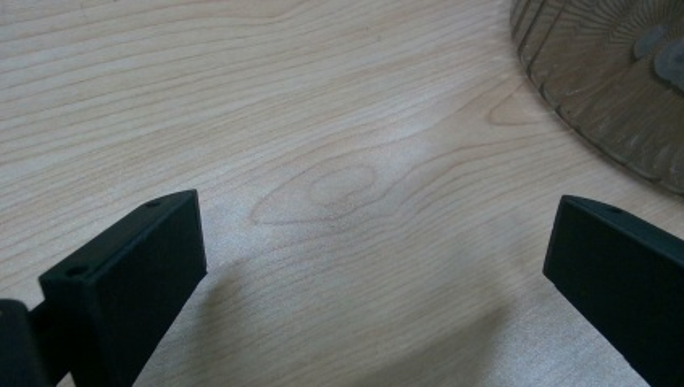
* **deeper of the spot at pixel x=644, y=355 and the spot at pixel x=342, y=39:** The spot at pixel x=342, y=39
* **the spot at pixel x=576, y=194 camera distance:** 12 centimeters
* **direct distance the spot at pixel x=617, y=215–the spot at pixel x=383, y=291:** 6 centimeters
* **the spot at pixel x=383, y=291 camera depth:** 10 centimeters
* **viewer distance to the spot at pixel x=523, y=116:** 14 centimeters
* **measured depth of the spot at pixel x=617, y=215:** 7 centimeters
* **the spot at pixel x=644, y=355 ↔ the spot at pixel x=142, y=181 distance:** 14 centimeters
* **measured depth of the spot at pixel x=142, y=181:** 12 centimeters
